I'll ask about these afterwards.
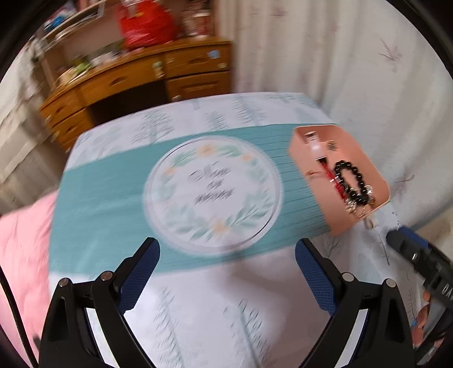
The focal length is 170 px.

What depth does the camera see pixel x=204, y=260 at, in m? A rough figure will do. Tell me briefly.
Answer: 0.19 m, roughly.
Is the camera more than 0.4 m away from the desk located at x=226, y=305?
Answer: No.
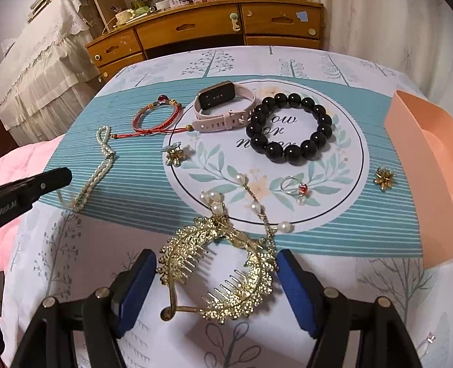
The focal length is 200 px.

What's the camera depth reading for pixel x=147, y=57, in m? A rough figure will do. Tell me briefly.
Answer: About 0.82 m.
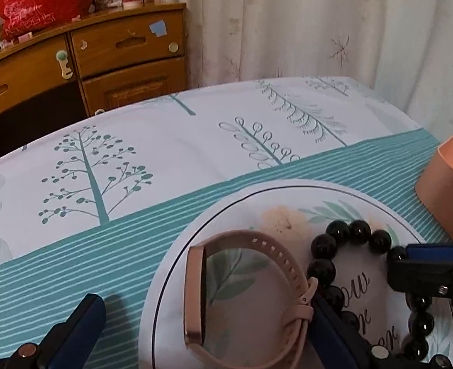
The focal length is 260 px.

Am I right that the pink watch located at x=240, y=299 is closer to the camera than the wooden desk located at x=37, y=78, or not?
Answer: Yes.
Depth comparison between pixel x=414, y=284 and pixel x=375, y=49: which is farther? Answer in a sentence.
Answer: That's pixel x=375, y=49.
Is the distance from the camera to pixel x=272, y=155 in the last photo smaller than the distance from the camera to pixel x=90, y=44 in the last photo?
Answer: Yes.
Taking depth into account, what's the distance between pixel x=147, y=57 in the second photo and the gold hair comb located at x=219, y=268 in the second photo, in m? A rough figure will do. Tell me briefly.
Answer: Straight line: 1.06 m.
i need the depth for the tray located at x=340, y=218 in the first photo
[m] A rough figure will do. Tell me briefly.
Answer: Looks like 0.19 m.
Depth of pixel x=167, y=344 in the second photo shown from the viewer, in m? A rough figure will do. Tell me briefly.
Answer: Maybe 0.10 m.
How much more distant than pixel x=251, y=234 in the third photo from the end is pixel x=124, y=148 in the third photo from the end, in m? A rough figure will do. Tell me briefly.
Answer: About 0.08 m.
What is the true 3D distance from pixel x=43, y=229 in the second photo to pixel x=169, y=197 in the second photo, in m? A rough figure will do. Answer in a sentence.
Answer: I get 0.17 m.
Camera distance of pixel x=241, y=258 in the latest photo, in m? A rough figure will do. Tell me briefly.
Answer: Estimated at 0.13 m.
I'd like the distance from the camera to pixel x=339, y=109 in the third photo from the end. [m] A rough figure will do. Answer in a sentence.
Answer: Pixel x=339, y=109 in the third photo from the end sits about 0.32 m away.
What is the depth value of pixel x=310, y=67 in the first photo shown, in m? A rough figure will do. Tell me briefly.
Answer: 0.37 m or so.
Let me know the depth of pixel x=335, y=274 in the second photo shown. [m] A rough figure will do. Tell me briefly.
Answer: Around 0.11 m.
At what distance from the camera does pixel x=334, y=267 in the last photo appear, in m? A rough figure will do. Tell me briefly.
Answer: 0.12 m.
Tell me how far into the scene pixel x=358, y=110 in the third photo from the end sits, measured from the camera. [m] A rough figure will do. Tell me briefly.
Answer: Roughly 0.26 m.
